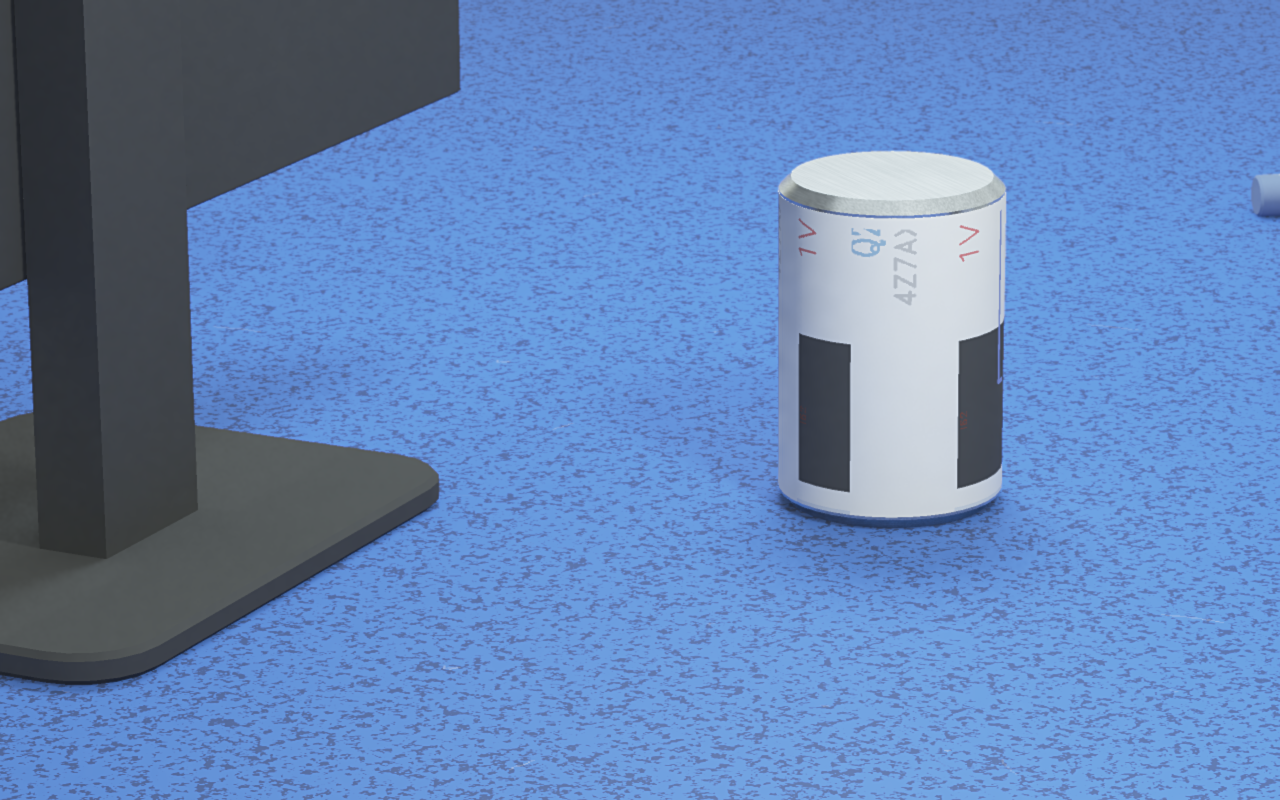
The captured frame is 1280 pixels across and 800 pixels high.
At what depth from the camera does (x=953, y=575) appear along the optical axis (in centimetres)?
150.9

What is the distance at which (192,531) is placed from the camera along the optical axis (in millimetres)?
1526

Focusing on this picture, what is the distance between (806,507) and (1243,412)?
0.643 ft

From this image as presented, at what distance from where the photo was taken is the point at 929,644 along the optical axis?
1447 mm

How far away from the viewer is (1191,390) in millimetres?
1702

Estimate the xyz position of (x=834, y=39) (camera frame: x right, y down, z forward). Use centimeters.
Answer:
(9.2, -17.1, 226.2)

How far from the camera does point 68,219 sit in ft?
4.830

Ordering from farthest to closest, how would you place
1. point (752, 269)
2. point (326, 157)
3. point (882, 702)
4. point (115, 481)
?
point (326, 157)
point (752, 269)
point (115, 481)
point (882, 702)

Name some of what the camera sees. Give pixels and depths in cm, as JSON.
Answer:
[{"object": "can", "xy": [891, 338], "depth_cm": 153.3}]

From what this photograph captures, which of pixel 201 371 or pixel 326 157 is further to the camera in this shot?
pixel 326 157

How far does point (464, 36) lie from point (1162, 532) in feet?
2.621

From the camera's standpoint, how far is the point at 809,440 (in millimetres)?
1555

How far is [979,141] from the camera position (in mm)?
2064

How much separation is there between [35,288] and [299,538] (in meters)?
0.117

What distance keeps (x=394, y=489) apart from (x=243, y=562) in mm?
86

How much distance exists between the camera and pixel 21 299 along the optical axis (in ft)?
6.008

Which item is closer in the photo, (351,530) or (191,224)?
(351,530)

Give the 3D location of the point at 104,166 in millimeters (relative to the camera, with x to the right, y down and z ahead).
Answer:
(-165, -72, 1471)
